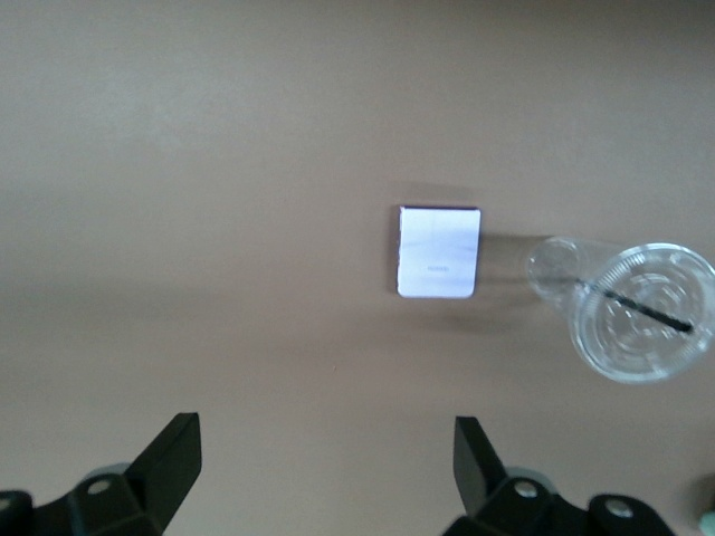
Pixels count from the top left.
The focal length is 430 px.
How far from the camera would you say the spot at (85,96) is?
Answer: Around 38.2 cm.
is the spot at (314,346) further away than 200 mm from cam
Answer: yep
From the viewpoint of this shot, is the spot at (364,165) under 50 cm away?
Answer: yep
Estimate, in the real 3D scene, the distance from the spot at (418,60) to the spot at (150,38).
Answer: The distance is about 23.5 cm.
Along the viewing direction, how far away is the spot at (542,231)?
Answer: That's 42.0 cm.
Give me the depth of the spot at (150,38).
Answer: Depth: 37.2 cm.
